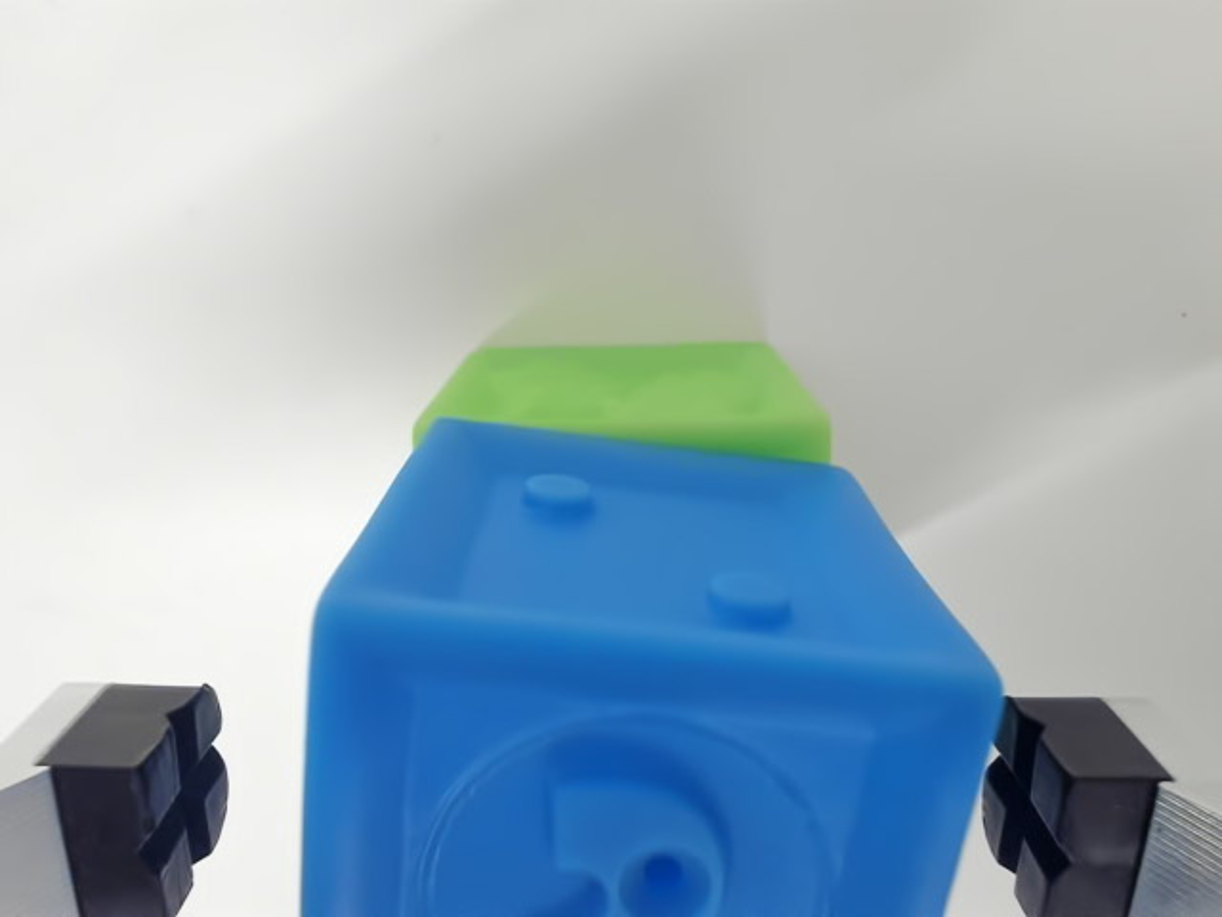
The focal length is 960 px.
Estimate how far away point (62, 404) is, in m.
0.17
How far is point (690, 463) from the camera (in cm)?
12.0
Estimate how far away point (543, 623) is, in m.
0.08
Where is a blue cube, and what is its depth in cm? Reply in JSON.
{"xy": [631, 679], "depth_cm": 7.7}
